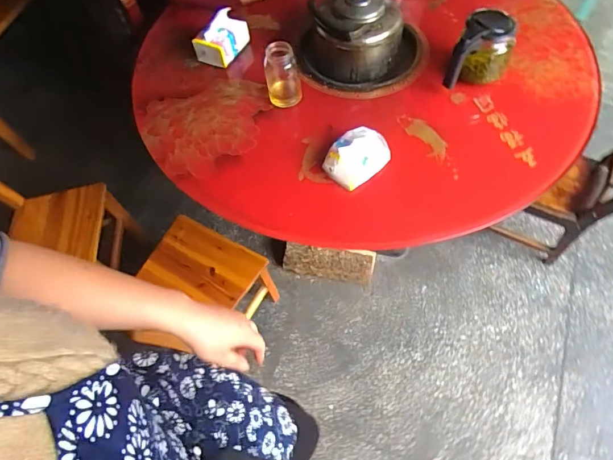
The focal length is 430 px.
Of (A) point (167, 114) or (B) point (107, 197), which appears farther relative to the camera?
(B) point (107, 197)

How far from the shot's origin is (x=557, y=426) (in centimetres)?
123.3

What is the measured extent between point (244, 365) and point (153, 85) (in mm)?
800

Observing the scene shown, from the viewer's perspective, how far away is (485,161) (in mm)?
920

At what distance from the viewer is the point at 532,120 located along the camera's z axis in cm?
98.5

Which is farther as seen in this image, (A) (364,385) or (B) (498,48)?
(A) (364,385)

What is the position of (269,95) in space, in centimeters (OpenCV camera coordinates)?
(-8.8, -31.8, 101.0)

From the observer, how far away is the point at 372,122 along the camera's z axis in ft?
3.14

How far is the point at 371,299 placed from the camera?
1.46m

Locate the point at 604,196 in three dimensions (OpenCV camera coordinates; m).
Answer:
(0.859, -0.097, 1.203)

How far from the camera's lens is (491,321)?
4.621 feet

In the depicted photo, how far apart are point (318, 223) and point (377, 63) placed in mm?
470

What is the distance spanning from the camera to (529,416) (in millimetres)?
1252

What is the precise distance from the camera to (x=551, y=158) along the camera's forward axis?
0.92m

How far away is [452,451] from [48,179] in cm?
188.6

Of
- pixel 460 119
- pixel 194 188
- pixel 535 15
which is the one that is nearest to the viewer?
pixel 194 188

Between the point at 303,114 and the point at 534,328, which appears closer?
the point at 303,114

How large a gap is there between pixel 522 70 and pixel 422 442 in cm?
106.0

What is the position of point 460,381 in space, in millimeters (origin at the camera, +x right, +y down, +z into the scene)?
(479, 469, 1313)

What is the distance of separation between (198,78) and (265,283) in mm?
598

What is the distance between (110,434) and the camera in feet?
0.76

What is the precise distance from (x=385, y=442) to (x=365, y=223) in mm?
756

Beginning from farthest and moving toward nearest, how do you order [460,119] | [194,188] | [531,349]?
[531,349] → [460,119] → [194,188]
